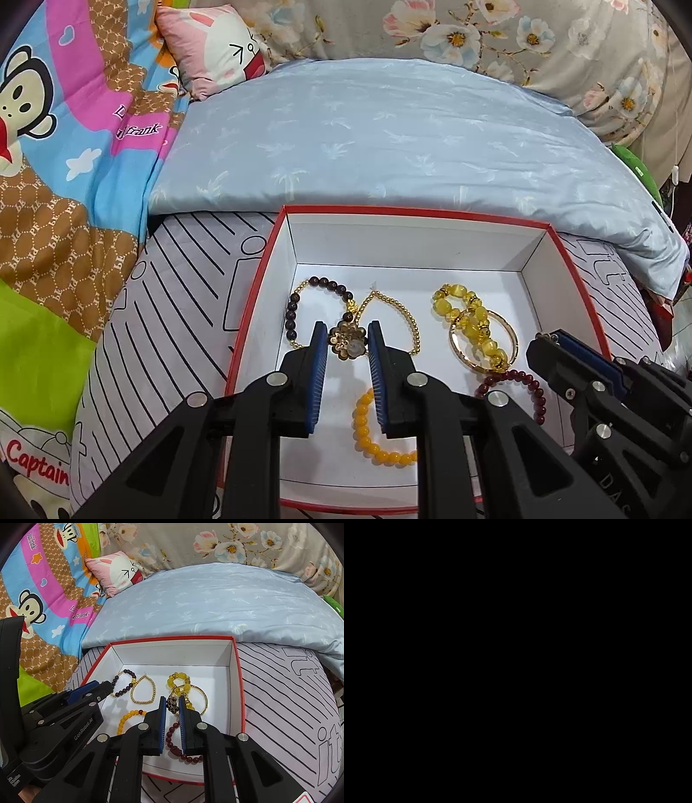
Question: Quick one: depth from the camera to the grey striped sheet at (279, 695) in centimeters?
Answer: 15.6 cm

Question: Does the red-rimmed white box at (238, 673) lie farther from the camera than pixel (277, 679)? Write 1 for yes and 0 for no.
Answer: 0

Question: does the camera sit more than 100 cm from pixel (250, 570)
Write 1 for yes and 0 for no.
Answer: 0

